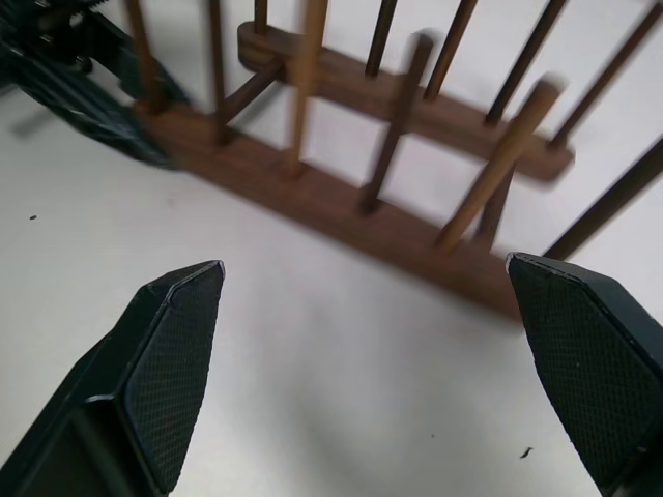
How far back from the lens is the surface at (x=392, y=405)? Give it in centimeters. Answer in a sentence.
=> It's about 15.0 centimetres away.
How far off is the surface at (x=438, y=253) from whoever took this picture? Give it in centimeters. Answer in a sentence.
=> The depth is 17.6 centimetres.
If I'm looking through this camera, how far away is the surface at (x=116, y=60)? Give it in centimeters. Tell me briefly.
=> About 20.9 centimetres.
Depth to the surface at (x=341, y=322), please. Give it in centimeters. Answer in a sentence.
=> The camera is 16.7 centimetres from the surface at (x=341, y=322).
